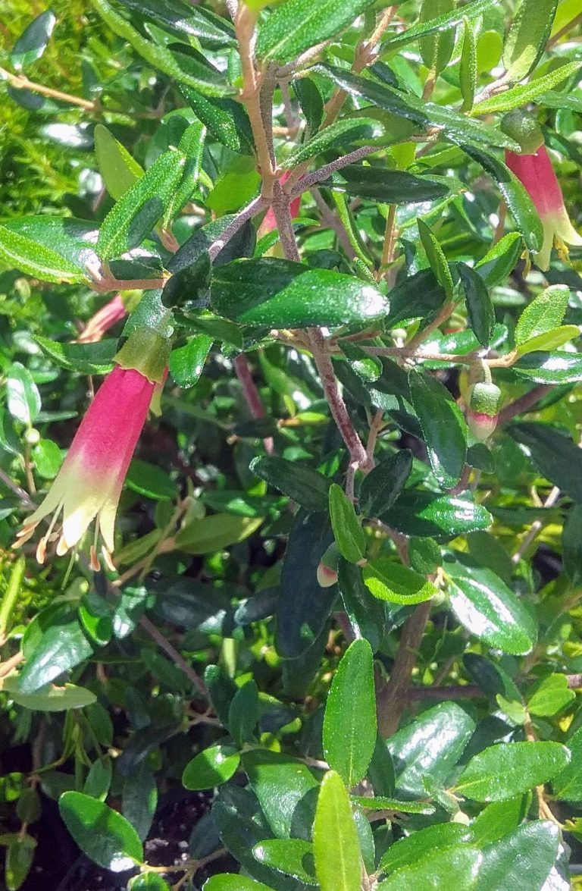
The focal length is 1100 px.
Question: what depth is the green unopened bud at pixel (483,410) at
Use a full sentence.
Answer: Relative to the camera, the green unopened bud at pixel (483,410) sits at a depth of 18.3 centimeters.

Question: what depth is the green calyx at pixel (145,354) at
Use a full sentence.
Answer: Relative to the camera, the green calyx at pixel (145,354) sits at a depth of 16.1 centimeters.

Question: what depth is the dark green leaf at pixel (292,294) at
Use a full sentence.
Answer: Relative to the camera, the dark green leaf at pixel (292,294) sits at a depth of 14.5 centimeters.

Question: what depth is the pink flower tube at pixel (101,453) at
Use a full sentence.
Answer: Relative to the camera, the pink flower tube at pixel (101,453) sits at a depth of 16.9 centimeters.

